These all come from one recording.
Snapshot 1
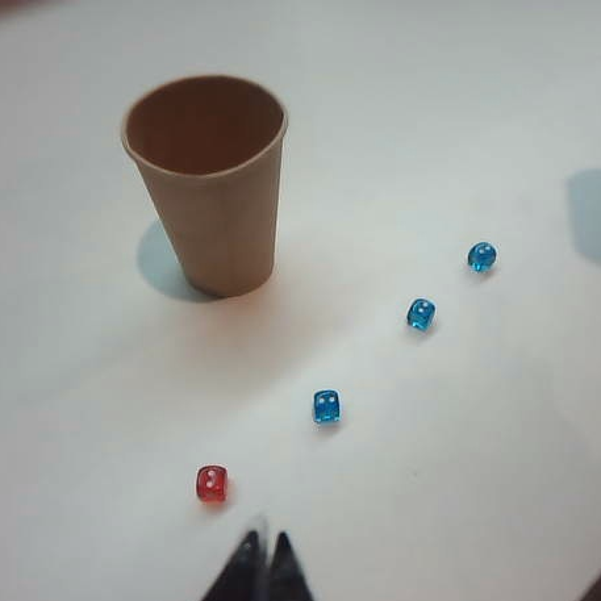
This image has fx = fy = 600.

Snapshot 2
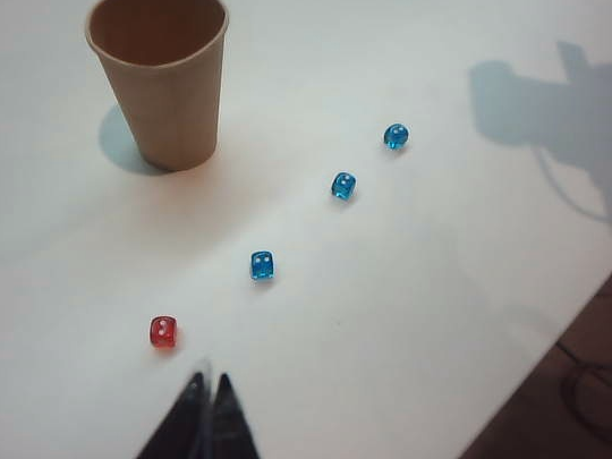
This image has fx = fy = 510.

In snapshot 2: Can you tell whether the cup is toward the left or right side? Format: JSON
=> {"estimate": "left"}
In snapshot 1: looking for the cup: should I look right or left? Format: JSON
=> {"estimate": "left"}
